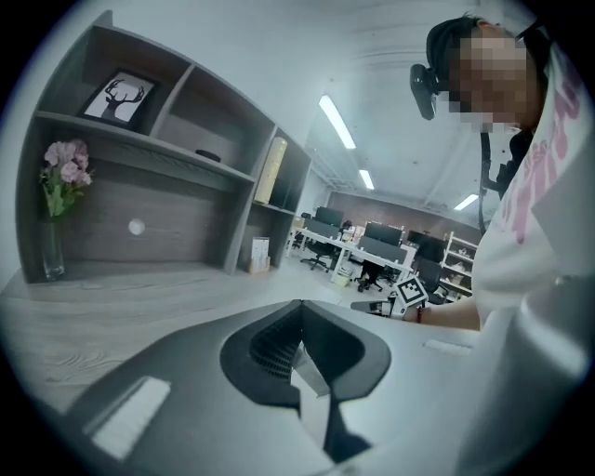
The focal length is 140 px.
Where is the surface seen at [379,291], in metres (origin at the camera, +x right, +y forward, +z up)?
(1.736, 2.680, -1.268)

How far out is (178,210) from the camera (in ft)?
1.214

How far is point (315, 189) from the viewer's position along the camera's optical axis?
4.888 metres

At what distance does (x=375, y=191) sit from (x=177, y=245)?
540.3 centimetres

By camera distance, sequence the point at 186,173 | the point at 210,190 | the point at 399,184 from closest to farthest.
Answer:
1. the point at 186,173
2. the point at 210,190
3. the point at 399,184

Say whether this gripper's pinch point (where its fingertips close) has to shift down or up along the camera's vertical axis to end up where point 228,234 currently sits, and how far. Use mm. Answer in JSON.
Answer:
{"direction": "up", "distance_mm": 48}

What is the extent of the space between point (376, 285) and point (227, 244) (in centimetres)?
330.5

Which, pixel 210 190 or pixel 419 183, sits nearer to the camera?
pixel 210 190

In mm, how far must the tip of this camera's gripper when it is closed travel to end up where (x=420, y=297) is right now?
317

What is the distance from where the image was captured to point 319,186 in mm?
4996

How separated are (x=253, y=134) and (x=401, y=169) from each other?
370.0 centimetres

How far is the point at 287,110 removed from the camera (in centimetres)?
55.3

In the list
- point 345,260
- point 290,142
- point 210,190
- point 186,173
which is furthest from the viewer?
point 345,260

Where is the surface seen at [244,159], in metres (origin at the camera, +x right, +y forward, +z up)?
(-0.214, 0.482, 0.284)

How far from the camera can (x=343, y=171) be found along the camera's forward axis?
402.3 cm

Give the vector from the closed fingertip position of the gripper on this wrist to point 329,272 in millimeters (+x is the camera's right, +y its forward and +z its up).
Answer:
(660, 2932, -837)

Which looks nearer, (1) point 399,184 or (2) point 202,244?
(2) point 202,244

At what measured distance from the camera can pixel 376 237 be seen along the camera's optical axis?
2.226 metres

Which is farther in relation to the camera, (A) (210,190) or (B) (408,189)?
(B) (408,189)

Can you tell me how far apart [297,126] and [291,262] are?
2641mm

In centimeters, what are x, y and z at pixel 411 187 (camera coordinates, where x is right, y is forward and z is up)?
(322.6, 332.5, 133.1)

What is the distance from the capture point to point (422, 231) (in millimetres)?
3669

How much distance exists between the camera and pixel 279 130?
43.6 cm

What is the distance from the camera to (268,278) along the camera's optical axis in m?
0.541

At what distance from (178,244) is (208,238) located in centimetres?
11.3

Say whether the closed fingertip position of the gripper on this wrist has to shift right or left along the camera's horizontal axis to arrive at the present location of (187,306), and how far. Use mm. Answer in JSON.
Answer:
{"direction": "left", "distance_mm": 272}

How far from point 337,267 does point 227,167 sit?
2479mm
